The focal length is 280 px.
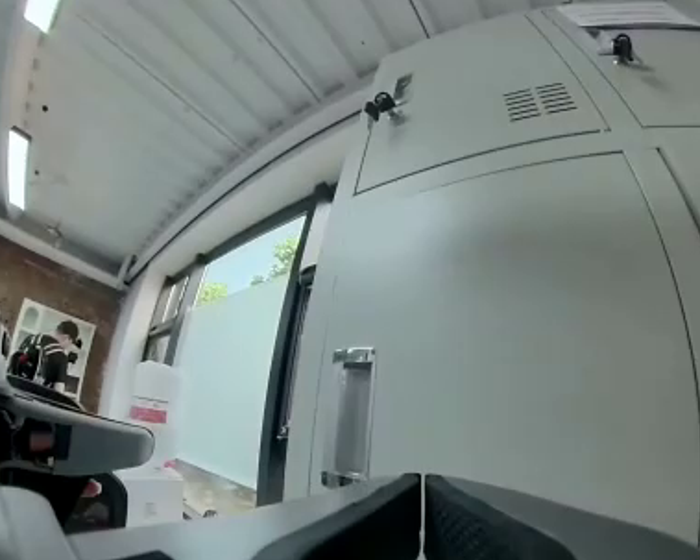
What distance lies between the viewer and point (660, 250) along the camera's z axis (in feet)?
0.35

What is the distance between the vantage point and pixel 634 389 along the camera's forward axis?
87 mm

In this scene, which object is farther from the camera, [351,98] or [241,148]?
[241,148]

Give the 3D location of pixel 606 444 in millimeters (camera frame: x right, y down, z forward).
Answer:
(124, 78, 84)

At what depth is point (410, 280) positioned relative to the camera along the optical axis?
210 mm

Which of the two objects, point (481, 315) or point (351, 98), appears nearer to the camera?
point (481, 315)

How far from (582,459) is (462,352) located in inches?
3.69

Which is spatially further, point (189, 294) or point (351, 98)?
point (189, 294)

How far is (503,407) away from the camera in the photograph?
127mm

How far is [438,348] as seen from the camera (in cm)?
17.0

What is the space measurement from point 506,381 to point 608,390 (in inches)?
2.27

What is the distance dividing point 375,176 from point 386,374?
21.6cm

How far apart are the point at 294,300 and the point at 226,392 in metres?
0.80

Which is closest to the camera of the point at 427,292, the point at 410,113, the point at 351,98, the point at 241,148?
the point at 427,292

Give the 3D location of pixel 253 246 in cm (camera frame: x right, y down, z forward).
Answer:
(-76.1, -27.2, 230.4)

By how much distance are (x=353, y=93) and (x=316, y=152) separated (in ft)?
1.29

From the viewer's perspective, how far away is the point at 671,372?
77 millimetres

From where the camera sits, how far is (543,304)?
140 mm

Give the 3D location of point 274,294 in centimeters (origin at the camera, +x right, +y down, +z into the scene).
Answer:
(-46.8, 8.3, 178.0)

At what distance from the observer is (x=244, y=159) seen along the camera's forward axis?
1966 mm

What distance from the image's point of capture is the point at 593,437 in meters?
0.09

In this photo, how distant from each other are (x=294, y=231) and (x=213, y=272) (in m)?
1.13

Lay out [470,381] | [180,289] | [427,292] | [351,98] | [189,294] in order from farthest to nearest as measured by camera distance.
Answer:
[180,289] → [189,294] → [351,98] → [427,292] → [470,381]
